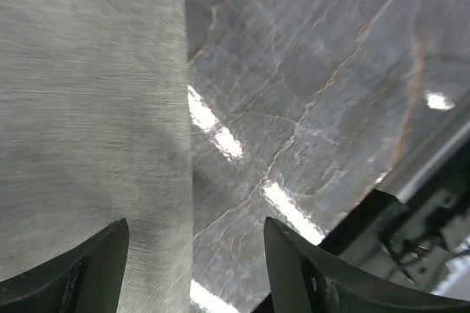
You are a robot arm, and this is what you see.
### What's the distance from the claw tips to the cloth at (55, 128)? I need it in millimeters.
71 mm

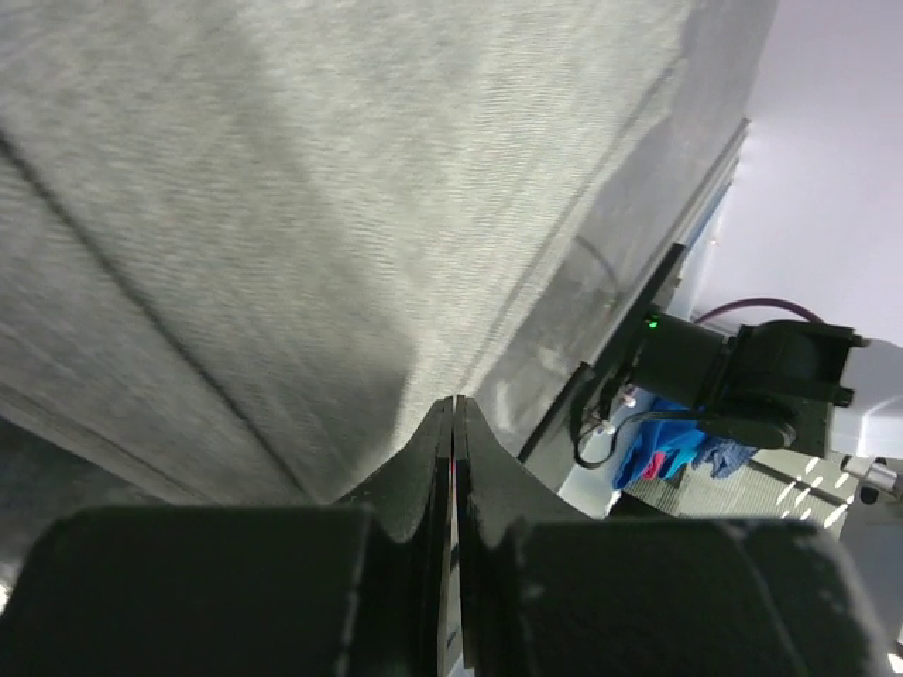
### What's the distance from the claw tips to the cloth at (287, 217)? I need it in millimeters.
70 mm

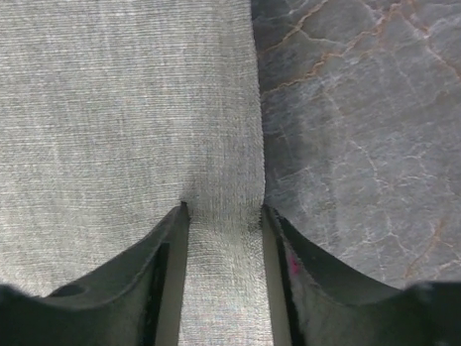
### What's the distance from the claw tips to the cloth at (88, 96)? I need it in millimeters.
66 mm

